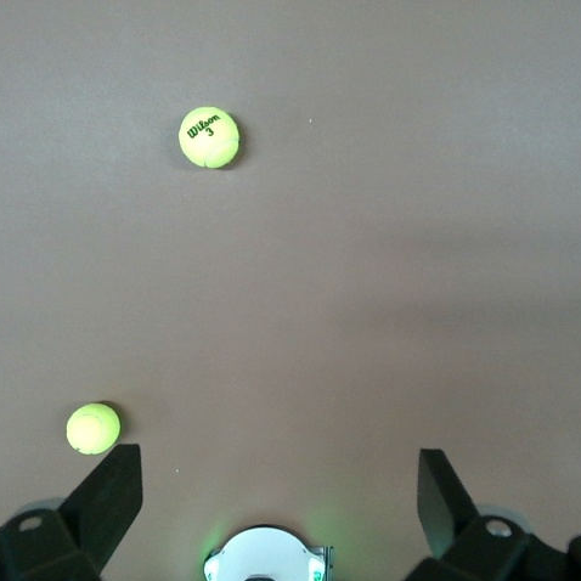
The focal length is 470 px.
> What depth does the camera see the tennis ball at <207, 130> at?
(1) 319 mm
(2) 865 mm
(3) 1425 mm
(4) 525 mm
(4)
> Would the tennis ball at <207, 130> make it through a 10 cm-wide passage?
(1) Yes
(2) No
(1)
